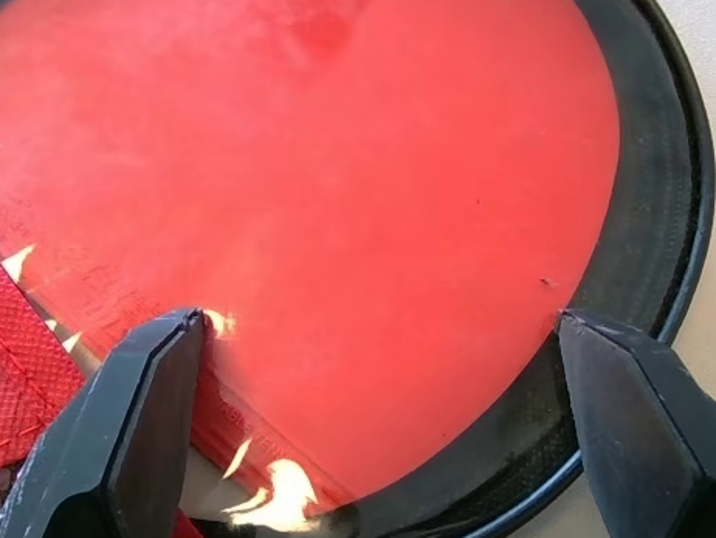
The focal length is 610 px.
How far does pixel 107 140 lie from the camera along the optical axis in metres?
0.140

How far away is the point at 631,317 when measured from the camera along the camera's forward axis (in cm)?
12.7

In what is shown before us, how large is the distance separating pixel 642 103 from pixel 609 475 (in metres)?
0.095

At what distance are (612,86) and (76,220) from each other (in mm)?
130

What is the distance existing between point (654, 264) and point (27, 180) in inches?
5.51

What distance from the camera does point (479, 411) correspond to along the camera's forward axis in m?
0.120

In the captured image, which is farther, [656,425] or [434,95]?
[434,95]

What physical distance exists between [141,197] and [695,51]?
0.136 metres

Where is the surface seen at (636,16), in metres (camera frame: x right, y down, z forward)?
(0.070, -0.063, 0.158)

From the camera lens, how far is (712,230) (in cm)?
13.5

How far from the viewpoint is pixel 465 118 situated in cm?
14.7

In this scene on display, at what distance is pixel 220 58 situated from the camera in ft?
0.488

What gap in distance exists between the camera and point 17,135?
139 mm

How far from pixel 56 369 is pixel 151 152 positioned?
0.054 metres

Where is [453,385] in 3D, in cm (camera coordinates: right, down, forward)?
(1.9, 2.3, 12.2)

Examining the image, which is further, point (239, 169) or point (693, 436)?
point (239, 169)

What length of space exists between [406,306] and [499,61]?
6.8cm

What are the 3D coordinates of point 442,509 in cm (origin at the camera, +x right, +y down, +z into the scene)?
(1.6, 4.5, 11.1)

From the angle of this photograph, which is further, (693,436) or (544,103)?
(544,103)

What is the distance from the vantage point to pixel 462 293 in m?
0.130

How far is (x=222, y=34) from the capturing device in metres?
0.151
